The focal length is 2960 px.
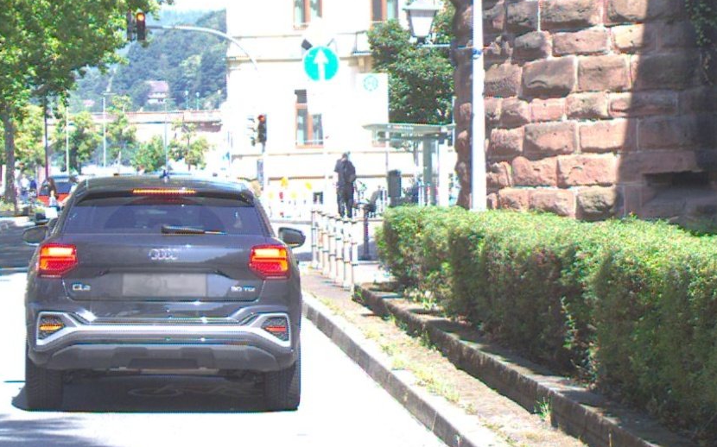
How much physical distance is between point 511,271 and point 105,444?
4985 millimetres

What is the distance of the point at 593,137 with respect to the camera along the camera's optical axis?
39.4m

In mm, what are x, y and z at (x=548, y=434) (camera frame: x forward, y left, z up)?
(15715, -1005, -1107)

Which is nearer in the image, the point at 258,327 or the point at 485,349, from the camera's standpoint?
the point at 258,327

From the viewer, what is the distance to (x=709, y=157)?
1519 inches

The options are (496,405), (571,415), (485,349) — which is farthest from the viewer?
(485,349)

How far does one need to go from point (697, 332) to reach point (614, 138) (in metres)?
26.5

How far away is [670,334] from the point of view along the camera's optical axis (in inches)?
540

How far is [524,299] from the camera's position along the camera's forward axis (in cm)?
2032

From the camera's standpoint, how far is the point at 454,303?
87.9 feet

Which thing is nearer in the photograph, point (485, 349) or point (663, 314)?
point (663, 314)

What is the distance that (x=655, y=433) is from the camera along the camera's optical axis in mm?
13465

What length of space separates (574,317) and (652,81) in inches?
854

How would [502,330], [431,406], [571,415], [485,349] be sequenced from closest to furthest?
[571,415] < [431,406] < [485,349] < [502,330]

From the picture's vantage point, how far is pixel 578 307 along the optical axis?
17149 mm

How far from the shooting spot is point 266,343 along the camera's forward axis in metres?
18.2

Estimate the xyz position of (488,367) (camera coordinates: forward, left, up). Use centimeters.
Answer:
(2059, -90, -99)

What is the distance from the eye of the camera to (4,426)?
17.8 meters

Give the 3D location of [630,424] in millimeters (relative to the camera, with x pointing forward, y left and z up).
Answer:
(14040, -1278, -945)

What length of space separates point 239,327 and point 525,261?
9.06ft

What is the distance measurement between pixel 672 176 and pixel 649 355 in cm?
2467

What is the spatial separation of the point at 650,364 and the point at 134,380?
5509 mm

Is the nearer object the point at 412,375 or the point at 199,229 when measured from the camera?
the point at 199,229
